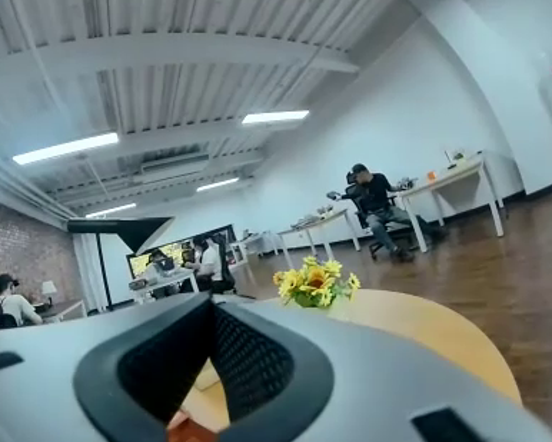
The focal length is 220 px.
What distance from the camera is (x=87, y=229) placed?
0.45m

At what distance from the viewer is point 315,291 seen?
1.643 feet

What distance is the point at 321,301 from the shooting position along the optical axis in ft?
1.65

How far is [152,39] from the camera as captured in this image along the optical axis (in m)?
1.33

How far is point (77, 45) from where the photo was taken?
0.95 meters

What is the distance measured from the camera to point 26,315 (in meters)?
1.07
